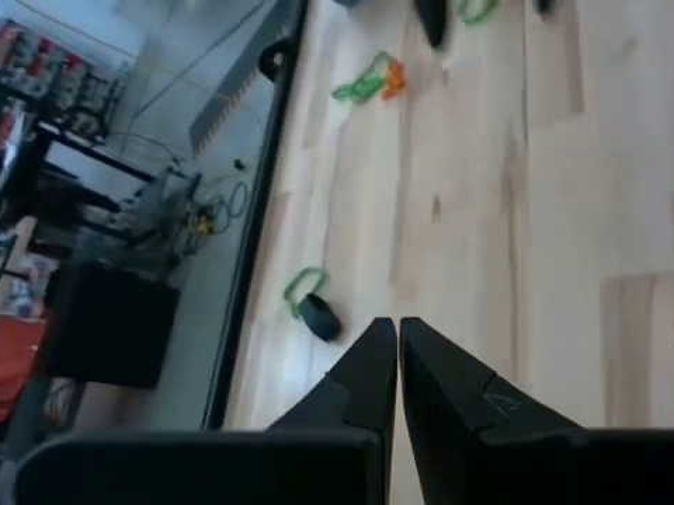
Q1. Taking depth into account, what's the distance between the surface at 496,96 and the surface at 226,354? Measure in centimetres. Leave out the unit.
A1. 40.2

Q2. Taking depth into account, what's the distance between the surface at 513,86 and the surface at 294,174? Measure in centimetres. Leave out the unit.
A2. 30.1

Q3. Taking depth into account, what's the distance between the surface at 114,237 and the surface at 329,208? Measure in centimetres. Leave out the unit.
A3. 307.2

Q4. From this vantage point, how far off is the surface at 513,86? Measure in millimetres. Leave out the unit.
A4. 380

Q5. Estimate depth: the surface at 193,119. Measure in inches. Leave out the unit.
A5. 147.6

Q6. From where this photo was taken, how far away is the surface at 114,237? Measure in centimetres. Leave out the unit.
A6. 318.3

